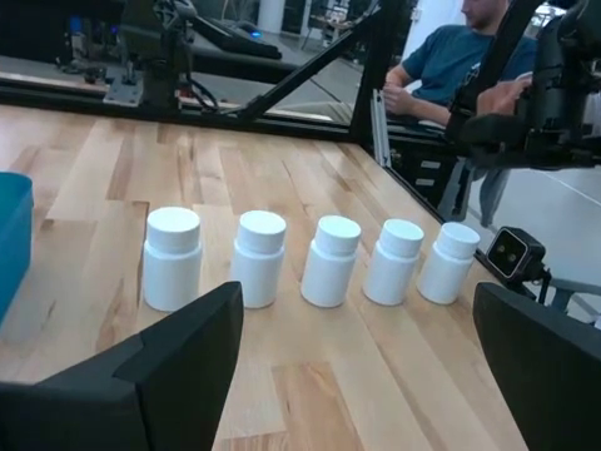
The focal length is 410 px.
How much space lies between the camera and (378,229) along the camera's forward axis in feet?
1.624

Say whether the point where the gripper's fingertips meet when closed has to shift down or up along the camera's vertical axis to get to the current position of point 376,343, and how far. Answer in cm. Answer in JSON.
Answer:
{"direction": "down", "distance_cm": 7.5}

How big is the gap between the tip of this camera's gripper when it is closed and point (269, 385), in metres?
0.187

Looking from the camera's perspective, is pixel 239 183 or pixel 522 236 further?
pixel 239 183

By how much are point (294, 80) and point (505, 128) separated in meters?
0.491

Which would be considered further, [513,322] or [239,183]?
[239,183]

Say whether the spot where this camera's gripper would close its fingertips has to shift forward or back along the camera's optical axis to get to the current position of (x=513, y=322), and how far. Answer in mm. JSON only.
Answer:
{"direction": "back", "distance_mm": 24}

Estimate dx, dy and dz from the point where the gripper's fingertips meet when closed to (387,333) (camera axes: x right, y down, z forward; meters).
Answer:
(0.056, 0.070, 0.225)

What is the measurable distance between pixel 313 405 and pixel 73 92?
66.1 centimetres

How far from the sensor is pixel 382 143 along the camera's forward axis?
0.763m

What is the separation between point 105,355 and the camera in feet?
0.222

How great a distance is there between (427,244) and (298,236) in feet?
0.539

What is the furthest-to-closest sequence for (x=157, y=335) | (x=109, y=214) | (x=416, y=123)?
(x=416, y=123) → (x=109, y=214) → (x=157, y=335)

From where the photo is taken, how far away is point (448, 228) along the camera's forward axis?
366 mm

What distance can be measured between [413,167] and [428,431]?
29.52 inches

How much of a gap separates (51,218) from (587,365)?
42.3cm

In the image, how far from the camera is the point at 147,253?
29.4 cm

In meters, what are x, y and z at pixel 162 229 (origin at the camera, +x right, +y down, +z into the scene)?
(-0.092, 0.003, 0.277)

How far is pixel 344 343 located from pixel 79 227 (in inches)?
10.29

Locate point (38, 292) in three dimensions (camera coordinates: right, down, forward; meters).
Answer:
(-0.190, 0.049, 0.303)

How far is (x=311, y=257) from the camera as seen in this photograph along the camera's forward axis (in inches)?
13.28

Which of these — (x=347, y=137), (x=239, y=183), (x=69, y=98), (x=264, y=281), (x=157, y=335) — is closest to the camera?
(x=157, y=335)

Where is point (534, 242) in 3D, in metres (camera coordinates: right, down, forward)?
(0.252, 0.018, 0.420)

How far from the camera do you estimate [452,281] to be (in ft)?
1.212

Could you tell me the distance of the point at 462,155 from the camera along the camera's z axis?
94.6cm

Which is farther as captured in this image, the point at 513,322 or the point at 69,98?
the point at 69,98

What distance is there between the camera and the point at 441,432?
26.2cm
